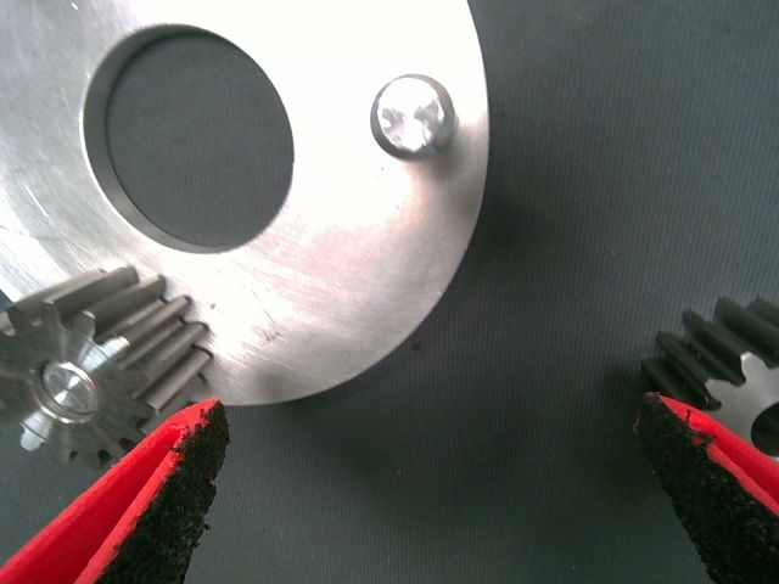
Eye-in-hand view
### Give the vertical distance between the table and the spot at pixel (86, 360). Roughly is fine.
33 mm

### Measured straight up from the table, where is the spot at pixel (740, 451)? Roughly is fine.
45 mm

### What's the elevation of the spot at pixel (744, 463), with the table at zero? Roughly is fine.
47 mm

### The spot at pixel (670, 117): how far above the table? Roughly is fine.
0 mm

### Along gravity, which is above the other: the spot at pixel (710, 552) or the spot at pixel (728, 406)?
the spot at pixel (710, 552)

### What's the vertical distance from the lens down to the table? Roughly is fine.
113 mm

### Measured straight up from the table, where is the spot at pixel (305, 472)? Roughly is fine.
0 mm

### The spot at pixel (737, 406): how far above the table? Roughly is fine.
27 mm

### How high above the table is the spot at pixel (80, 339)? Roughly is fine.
33 mm

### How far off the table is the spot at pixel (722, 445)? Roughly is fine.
43 mm

